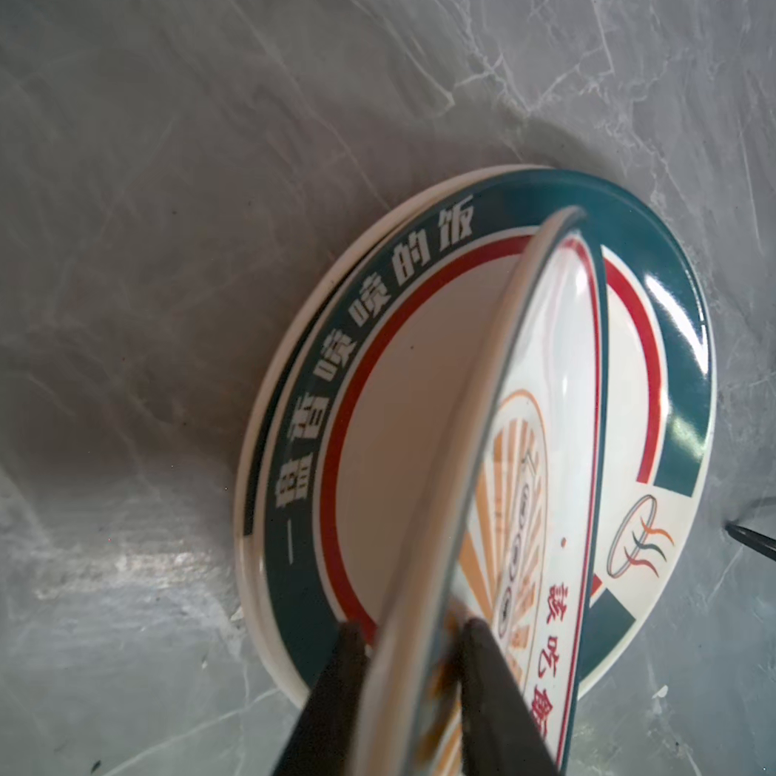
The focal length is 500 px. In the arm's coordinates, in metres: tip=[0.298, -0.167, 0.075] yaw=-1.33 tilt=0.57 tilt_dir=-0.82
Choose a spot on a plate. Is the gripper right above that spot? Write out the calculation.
Plate: pixel (336, 474)
Going straight down, the gripper lands at: (328, 541)
Error right in the image ≈ 0.003 m
Error up in the image ≈ 0.017 m
Image right, in the arm's axes = (cos(yaw), sin(yaw)) = (cos(-1.33), sin(-1.33)) = (0.238, -0.971)
Image up, in the arm's axes = (-sin(yaw), cos(yaw)) = (0.971, 0.238)
Move = error right × image right + error up × image up = 0.003 × (0.238, -0.971) + 0.017 × (0.971, 0.238) = (0.017, 0.001) m
New position = tip + move = (0.298, -0.167) + (0.017, 0.001) = (0.315, -0.166) m
Length of the move = √(0.017² + 0.001²) = 0.017 m
Lined up (within 0.02 m)? 0.017 < 0.02, so yes
